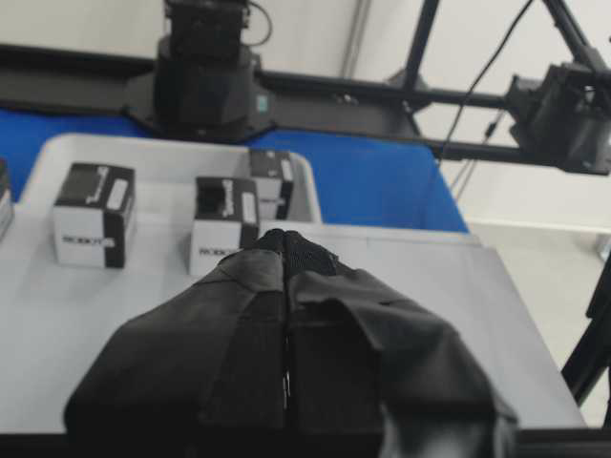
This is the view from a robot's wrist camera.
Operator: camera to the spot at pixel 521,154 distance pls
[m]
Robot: 0.835 meters
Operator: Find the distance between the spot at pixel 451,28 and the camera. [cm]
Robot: 157.4 centimeters
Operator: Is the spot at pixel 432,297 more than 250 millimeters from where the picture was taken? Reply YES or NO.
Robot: YES
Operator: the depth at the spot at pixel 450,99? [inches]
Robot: 36.9 inches
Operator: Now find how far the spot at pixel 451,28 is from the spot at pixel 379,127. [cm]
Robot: 87.7 centimeters
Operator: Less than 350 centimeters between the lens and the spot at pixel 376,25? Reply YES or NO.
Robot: YES
